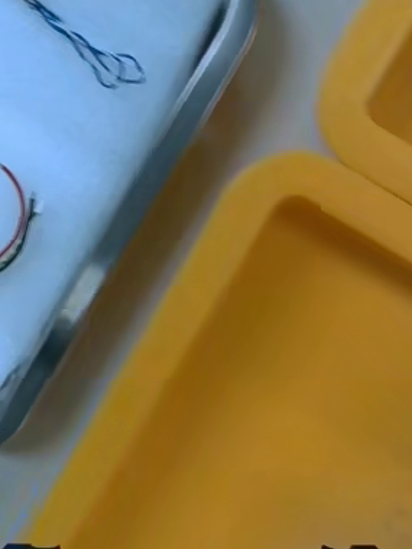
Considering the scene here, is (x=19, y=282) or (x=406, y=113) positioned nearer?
(x=406, y=113)

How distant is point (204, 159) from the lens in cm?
25.3

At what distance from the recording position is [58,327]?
243 millimetres

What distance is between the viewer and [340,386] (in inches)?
10.36

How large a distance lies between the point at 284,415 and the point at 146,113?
15.1 centimetres

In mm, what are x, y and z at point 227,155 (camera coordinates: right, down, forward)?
(9, -52, 253)

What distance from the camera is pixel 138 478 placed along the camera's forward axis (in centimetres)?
28.2

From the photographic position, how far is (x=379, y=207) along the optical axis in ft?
0.604

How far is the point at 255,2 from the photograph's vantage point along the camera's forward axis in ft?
0.685

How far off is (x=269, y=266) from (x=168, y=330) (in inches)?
2.94

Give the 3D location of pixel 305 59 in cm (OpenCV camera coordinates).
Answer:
(4.2, -9.0, 24.2)

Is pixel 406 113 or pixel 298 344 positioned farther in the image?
pixel 298 344

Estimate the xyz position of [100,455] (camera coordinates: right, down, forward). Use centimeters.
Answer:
(-3.9, 6.8, 21.1)

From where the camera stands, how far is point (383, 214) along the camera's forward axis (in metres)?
0.184

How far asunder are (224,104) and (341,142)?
0.268ft

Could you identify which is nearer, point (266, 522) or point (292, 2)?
point (292, 2)

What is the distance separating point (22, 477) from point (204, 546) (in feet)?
0.330

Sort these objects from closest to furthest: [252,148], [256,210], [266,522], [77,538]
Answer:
[256,210] < [77,538] < [252,148] < [266,522]

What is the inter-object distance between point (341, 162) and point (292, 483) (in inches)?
6.44

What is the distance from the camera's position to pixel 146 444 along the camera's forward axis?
0.278 meters

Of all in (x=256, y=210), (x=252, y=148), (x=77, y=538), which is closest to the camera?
(x=256, y=210)

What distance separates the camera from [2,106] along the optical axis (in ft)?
0.829

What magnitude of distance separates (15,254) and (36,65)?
0.278 feet
